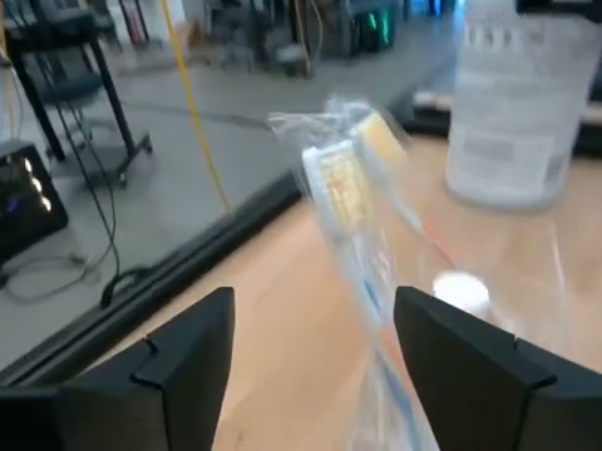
**Question:** Estimate the camera's range to pixel (241, 212). Reply in plain English.
**Answer:** Roughly 403 mm from the viewpoint.

**Question:** How far back from the lens is pixel (539, 342)? Reply in plain English.
**Answer:** 264 mm.

**Question:** which one closer to camera, pixel (60, 80) or pixel (475, 60)? Reply in plain English.
**Answer:** Pixel (475, 60).

**Question:** Tell me how far into the scene pixel (241, 222) sits, measured from the camera. Reply in plain English.
**Answer:** About 387 mm.

**Question:** which one closer to camera, pixel (233, 21) or pixel (205, 45)? Reply in plain English.
**Answer:** Pixel (233, 21) is closer.

**Question:** distance pixel (241, 212) and pixel (233, 21)
Reply in plain English.
**Answer:** Best guess: 4901 mm.

